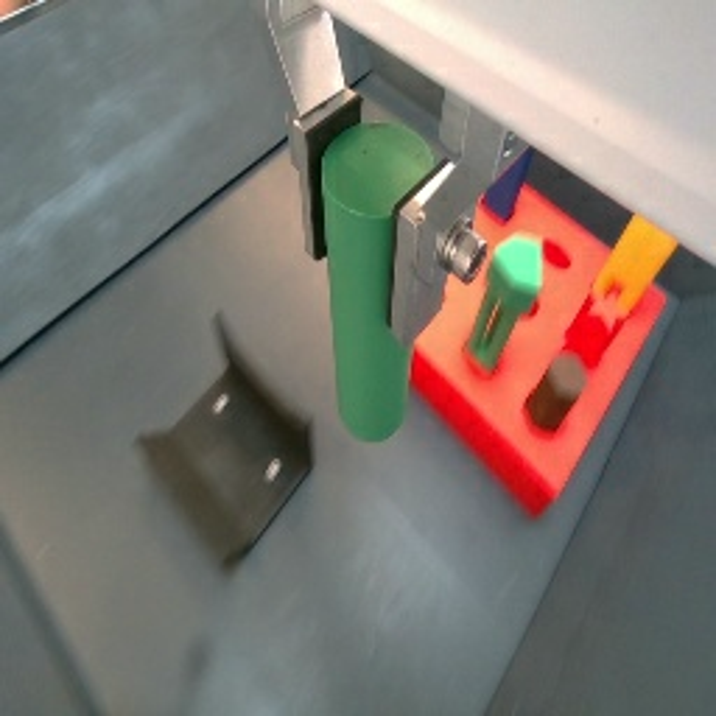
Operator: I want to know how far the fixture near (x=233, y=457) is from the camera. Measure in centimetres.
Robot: 41.2
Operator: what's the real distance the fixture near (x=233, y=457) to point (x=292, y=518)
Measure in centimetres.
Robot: 7.1
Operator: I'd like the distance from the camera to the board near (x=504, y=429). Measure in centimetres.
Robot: 38.7
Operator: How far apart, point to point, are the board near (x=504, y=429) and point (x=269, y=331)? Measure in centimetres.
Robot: 25.4
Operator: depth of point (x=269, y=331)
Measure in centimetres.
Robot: 48.1
